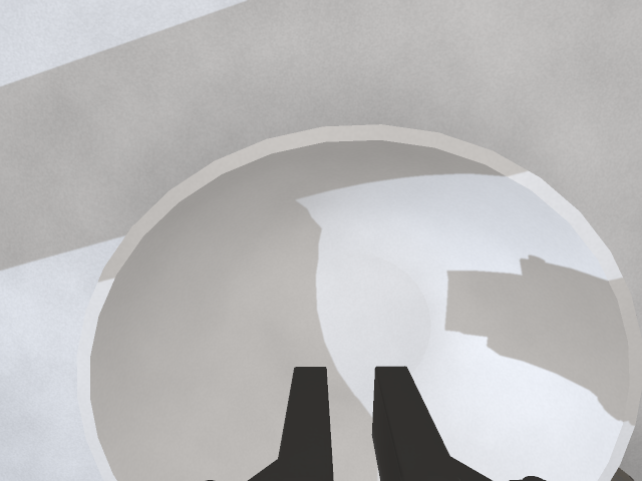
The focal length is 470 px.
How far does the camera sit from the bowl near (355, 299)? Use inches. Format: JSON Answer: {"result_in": 5.8}
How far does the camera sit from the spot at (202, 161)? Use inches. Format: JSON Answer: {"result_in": 5.5}
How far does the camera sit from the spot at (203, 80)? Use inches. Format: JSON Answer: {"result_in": 5.2}
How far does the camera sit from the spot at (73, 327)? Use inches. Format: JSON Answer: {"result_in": 6.1}
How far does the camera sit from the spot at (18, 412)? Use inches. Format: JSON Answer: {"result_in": 6.4}
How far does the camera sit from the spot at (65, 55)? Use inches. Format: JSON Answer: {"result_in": 5.2}
